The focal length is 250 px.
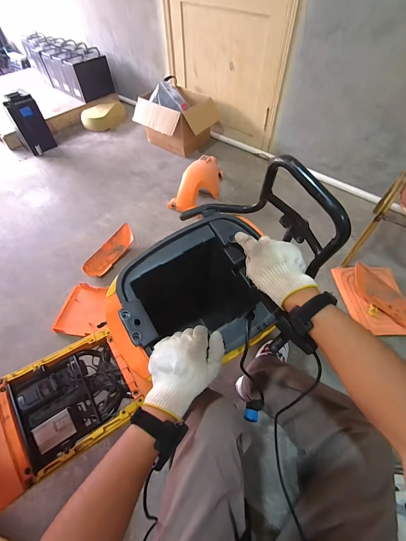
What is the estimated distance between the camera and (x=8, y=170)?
1810 millimetres

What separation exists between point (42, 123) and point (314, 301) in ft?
7.32

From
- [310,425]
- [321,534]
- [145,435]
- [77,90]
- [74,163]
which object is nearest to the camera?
[145,435]

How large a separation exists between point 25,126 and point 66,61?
2.192 feet

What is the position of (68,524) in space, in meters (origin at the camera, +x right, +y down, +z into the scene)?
(-0.139, 0.264, 0.260)

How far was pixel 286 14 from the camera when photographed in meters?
1.23

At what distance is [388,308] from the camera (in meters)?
1.07

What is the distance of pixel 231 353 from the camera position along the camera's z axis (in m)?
0.44

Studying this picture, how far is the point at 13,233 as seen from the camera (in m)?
1.45

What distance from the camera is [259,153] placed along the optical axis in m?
1.81

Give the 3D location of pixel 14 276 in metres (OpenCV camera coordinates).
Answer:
(-0.952, 0.031, 1.265)

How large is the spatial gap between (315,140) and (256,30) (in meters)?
0.67

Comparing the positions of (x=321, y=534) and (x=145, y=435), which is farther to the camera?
(x=321, y=534)

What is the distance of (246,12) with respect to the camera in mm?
1324

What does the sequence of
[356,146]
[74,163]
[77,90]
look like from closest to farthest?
1. [356,146]
2. [74,163]
3. [77,90]

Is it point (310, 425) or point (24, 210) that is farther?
point (24, 210)

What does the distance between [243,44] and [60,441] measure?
200.4 cm

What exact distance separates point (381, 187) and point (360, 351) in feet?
5.34

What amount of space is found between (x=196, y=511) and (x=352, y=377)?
0.31 meters

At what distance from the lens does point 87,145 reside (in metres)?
1.93

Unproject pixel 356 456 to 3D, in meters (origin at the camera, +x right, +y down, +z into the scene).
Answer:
(0.277, 0.337, 0.454)

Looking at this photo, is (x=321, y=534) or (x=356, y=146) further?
(x=356, y=146)

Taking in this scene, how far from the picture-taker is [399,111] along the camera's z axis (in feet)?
3.96
